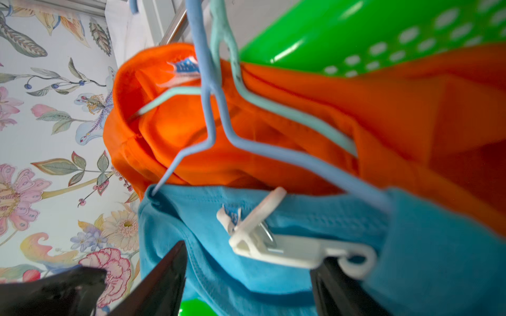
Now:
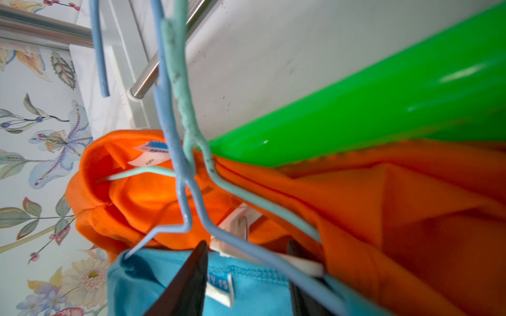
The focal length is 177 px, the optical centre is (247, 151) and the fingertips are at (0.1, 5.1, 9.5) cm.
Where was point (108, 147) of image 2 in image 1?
[139, 75]
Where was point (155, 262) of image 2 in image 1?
[178, 200]
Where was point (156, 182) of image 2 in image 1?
[182, 111]
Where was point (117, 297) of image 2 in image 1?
[146, 231]
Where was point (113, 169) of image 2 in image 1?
[143, 103]
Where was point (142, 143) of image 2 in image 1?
[169, 59]
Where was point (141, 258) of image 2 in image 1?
[166, 197]
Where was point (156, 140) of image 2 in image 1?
[182, 56]
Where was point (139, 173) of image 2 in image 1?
[167, 100]
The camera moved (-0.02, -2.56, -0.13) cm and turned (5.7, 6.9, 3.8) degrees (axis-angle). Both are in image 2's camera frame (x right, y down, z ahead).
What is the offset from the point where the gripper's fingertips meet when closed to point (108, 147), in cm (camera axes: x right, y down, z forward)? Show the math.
Match in image 1: (139, 75)
Lens distortion: small, but non-square pixels can throw off triangulation
Depth ≈ 9.7 cm
Right of the camera = (x − centre x) × depth ÷ focal length = (108 − 247) × 9.7 ÷ 177 = -7.6 cm
Down from the camera = (y − centre y) × depth ÷ focal length = (147 − 151) × 9.7 ÷ 177 = -0.2 cm
Offset = (right, down, depth) − fingertips = (-7.6, -0.2, 9.7) − (0.1, 5.1, 9.5) = (-7.7, -5.3, 0.2) cm
Between the fingers? no
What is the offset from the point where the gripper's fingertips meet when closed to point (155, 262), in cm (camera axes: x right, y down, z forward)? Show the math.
Match in image 1: (178, 200)
Lens distortion: small, but non-square pixels can throw off triangulation
Depth ≈ 14.4 cm
Right of the camera ≈ -7.5 cm
Down from the camera ≈ 8.4 cm
Offset = (right, down, depth) − fingertips = (-7.5, 8.4, 14.4) − (0.1, 5.1, 9.5) = (-7.6, 3.3, 4.9) cm
Between the fingers? no
